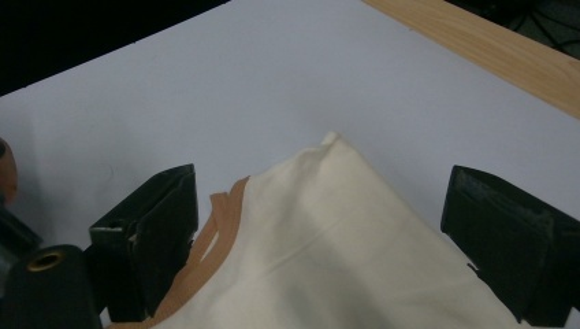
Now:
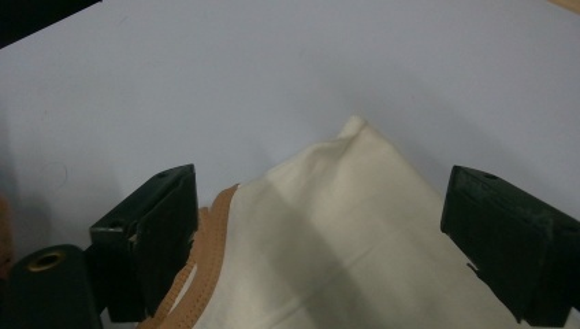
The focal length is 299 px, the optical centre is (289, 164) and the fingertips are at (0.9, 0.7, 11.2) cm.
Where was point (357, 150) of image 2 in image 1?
[333, 154]
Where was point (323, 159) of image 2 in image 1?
[310, 159]
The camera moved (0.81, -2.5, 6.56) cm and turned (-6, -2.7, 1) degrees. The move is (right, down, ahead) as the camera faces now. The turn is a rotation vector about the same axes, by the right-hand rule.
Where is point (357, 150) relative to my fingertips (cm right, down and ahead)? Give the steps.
Match in image 1: (333, 154)
Lens distortion: small
Without the rotation = (333, 154) rotated by (6, 2.7, -1) degrees = (348, 121)
Shift in y = 121 − 150 = -29 px
Pixels from centre = 121 − 164 = -43 px
Depth = (focal length × move down − pixels from centre × move ahead) ÷ shift = (299 × (-2.5) − (-43) × 6.56) ÷ (-29) = (-747.5 − (-282.08)) ÷ (-29) = -465.42 ÷ (-29) = 16.0 cm
Right of the camera = (x − centre x) × depth ÷ focal length = (357 − 289) × 16.0 ÷ 299 = 3.6 cm
Down from the camera = (y − centre y) × depth ÷ focal length = (150 − 164) × 16.0 ÷ 299 = -0.7 cm
From the fingertips = (right, down, depth) − fingertips = (3.6, -0.7, 16.0) − (0.9, 0.7, 11.2) = (2.7, -1.4, 4.8) cm
Between the fingers? no
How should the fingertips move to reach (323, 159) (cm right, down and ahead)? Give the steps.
Match in image 1: (310, 159)
Lens distortion: small
Without the rotation = (310, 159) rotated by (6, 2.7, -1) degrees = (324, 127)
Shift in y = 127 − 159 = -32 px
Pixels from centre = 127 − 164 = -37 px
Depth = (focal length × move down − pixels from centre × move ahead) ÷ shift = (299 × (-2.5) − (-37) × 6.56) ÷ (-32) = (-747.5 − (-242.72)) ÷ (-32) = -504.78 ÷ (-32) = 15.8 cm
Right of the camera = (x − centre x) × depth ÷ focal length = (323 − 289) × 15.8 ÷ 299 = 1.8 cm
Down from the camera = (y − centre y) × depth ÷ focal length = (159 − 164) × 15.8 ÷ 299 = -0.3 cm
From the fingertips = (right, down, depth) − fingertips = (1.8, -0.3, 15.8) − (0.9, 0.7, 11.2) = (0.9, -1.0, 4.6) cm
Between the fingers? no
